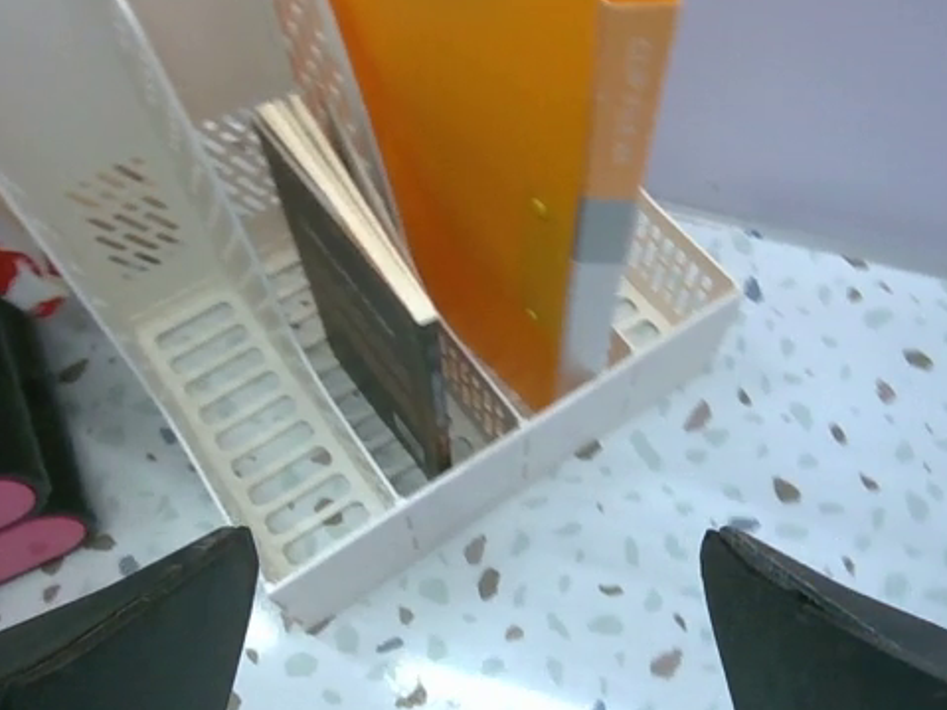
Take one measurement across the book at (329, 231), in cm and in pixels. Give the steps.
Actual size ≈ 18.8 cm
Opposite edges: (261, 106), (450, 451)
Size in the image = sqrt((450 - 261)^2 + (451 - 106)^2) = 393 px
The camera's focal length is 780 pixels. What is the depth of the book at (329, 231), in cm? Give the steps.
Depth = focal length * actual size / size in the image = 780 * 18.8 / 393 = 37.3 cm
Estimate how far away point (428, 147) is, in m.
0.380
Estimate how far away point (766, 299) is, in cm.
56.9
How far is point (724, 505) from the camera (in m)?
0.503
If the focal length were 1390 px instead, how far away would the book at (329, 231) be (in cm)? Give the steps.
Depth = focal length * actual size / size in the image = 1390 * 18.8 / 393 = 66.5 cm
